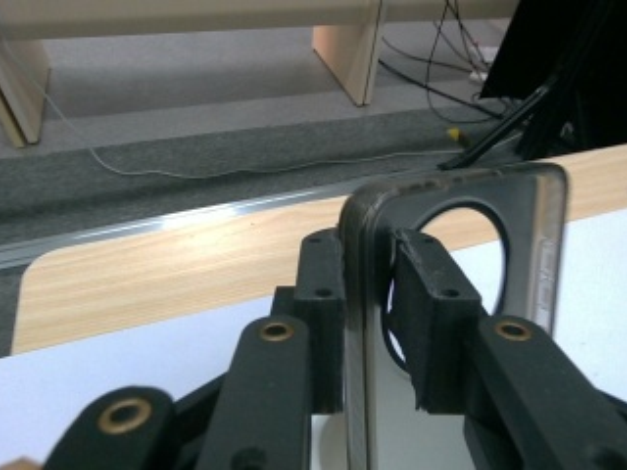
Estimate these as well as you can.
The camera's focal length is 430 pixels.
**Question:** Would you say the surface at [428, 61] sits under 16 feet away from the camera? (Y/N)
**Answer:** Y

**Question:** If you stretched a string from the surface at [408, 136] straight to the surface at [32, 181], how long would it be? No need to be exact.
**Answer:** 4 feet

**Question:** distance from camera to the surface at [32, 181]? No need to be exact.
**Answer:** 4 feet

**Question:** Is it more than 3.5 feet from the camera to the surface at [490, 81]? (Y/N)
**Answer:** Y

